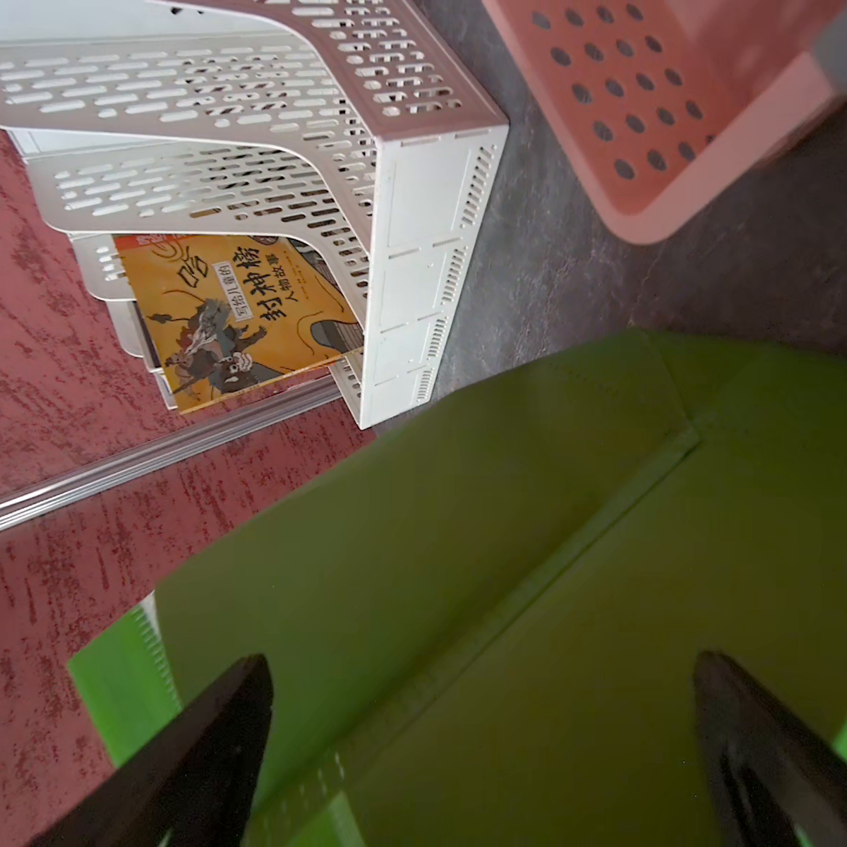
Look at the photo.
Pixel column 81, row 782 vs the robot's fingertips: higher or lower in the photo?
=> In the photo, pixel column 81, row 782 appears lower than the robot's fingertips.
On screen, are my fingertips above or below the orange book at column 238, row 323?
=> The fingertips appear below the orange book at column 238, row 323 in the frame.
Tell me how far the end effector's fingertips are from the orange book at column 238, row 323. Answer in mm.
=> Around 370 mm, I'd say.
